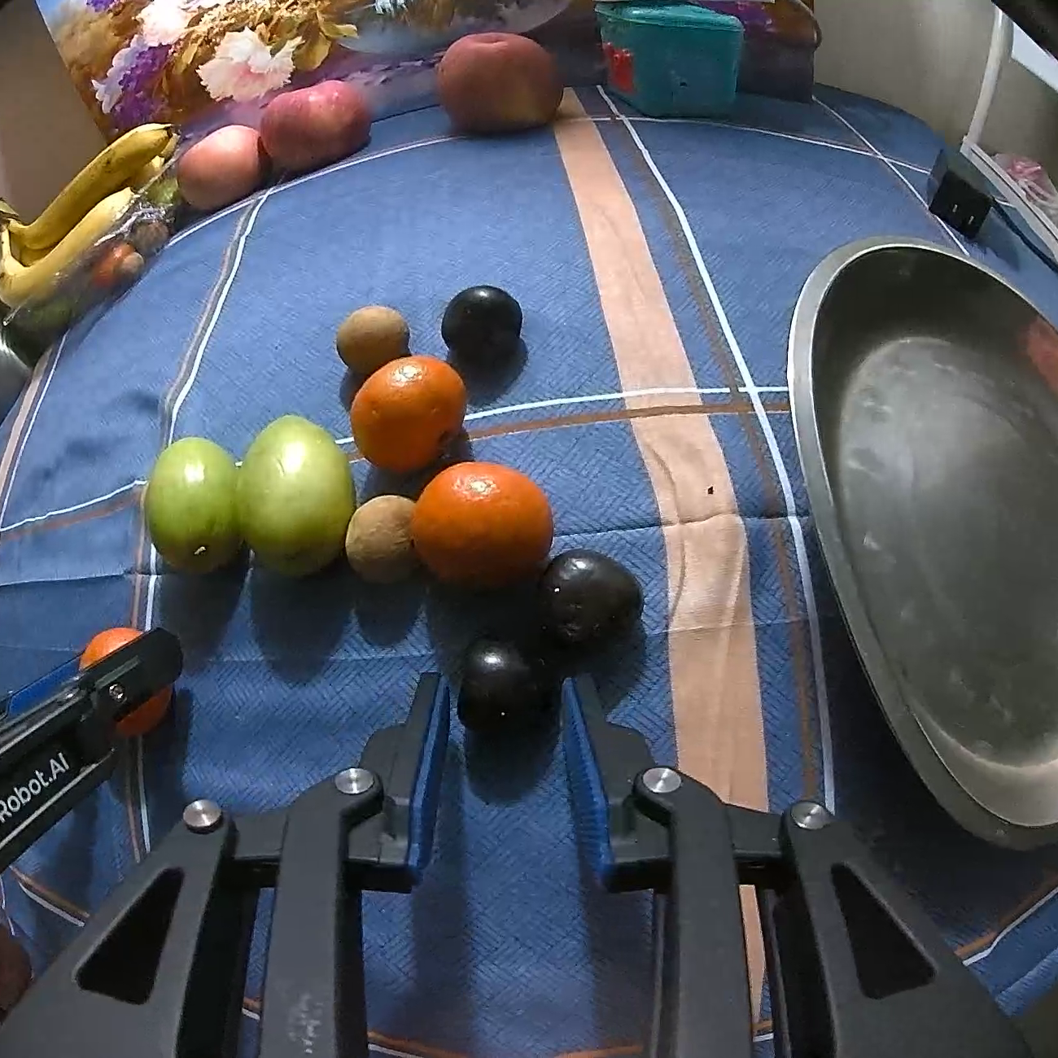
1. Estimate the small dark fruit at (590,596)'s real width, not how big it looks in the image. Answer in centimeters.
2.6
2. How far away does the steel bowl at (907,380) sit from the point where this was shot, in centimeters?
13.9
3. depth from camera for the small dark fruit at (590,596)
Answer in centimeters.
12.1
